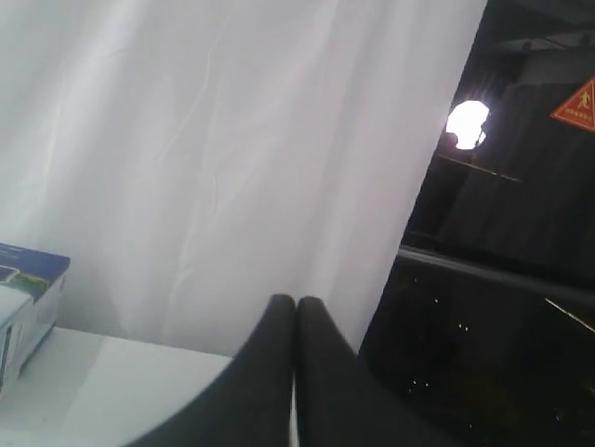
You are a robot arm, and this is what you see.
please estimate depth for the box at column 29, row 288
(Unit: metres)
0.595 m or so.

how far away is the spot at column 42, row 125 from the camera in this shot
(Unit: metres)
The depth is 0.720 m.

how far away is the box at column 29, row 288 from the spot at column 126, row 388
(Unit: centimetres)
It's about 20.6 cm.

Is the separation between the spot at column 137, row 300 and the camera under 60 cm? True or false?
False

